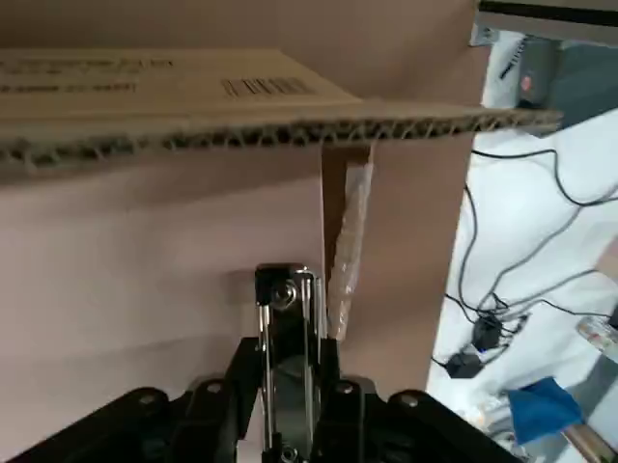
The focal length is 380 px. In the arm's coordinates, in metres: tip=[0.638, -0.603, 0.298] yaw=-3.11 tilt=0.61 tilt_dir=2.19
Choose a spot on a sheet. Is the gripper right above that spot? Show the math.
Sheet: pixel (146, 261)
Spot straight below the gripper: (290, 358)
Error right in the image: about -0.048 m
Error up in the image: about 0.030 m
Image right, in the arm's axes = (cos(yaw), sin(yaw)) = (cos(-3.11), sin(-3.11)) = (-1.000, -0.032)
Image up, in the arm's axes = (-sin(yaw), cos(yaw)) = (0.032, -1.000)
Move = error right * image right + error up * image up = -0.048 * (-1.000, -0.032) + 0.030 * (0.032, -1.000) = (0.049, -0.028) m
Target = tip + move = (0.638, -0.603) + (0.049, -0.028) = (0.687, -0.631) m
Length of the move = sqrt(0.049^2 + (-0.028)^2) = 0.056 m
Lined up (within 0.02 m)? 0.056 >= 0.02, so no
